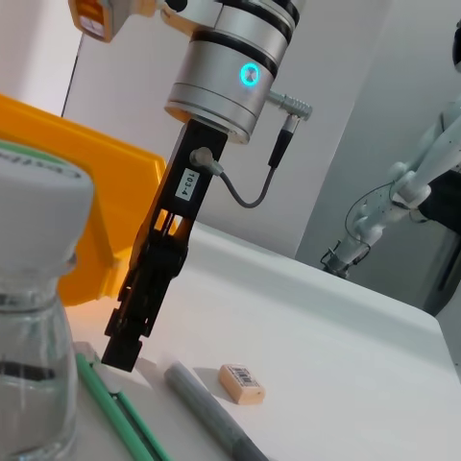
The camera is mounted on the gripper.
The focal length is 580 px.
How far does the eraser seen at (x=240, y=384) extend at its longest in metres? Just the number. 0.036
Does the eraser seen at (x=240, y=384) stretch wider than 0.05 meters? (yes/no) no
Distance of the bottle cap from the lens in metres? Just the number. 0.106
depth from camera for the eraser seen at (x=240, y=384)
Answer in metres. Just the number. 0.410
